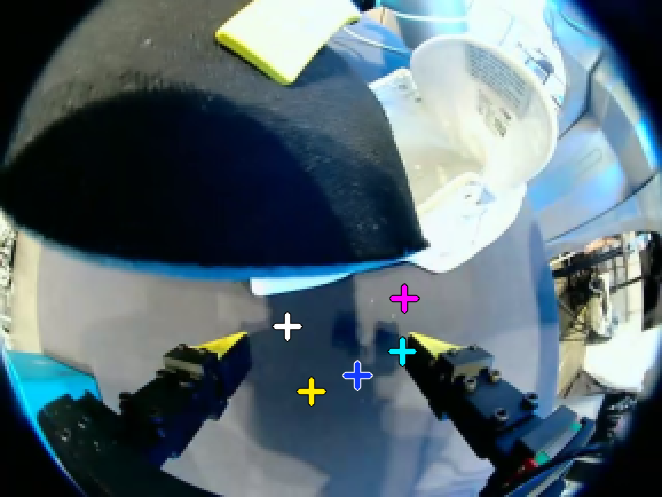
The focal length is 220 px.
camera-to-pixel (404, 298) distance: 17.2 centimetres
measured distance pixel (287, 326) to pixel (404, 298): 9.8 centimetres
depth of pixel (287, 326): 16.0 centimetres
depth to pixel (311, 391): 14.7 centimetres
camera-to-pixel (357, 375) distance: 15.3 centimetres
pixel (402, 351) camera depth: 16.0 centimetres
